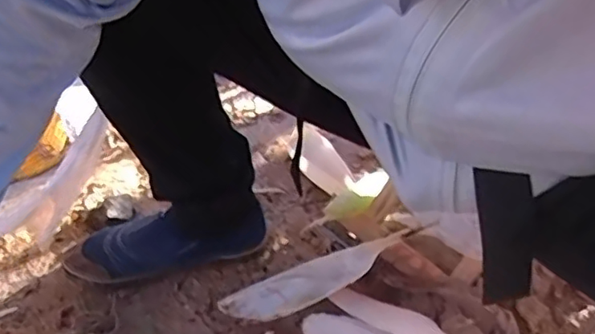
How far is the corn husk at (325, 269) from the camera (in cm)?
67.4
